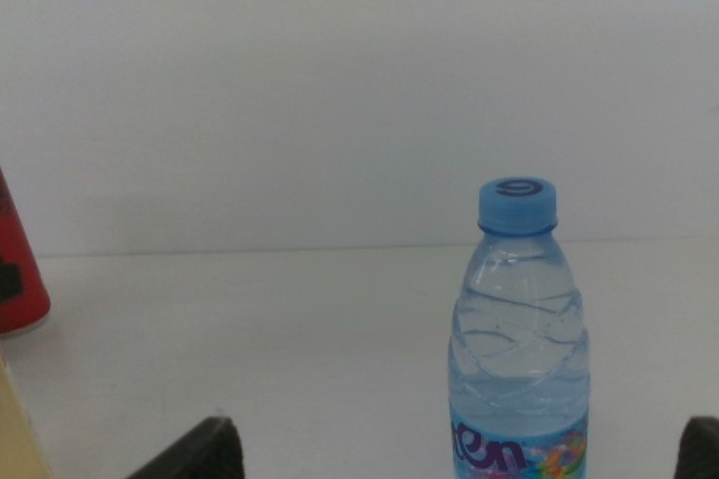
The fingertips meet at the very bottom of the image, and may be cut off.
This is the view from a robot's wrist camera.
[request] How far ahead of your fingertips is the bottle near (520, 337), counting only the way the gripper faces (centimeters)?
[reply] Roughly 17.0 centimeters ahead of the tips.
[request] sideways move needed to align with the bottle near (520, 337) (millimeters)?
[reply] About 35 millimeters right, I think.
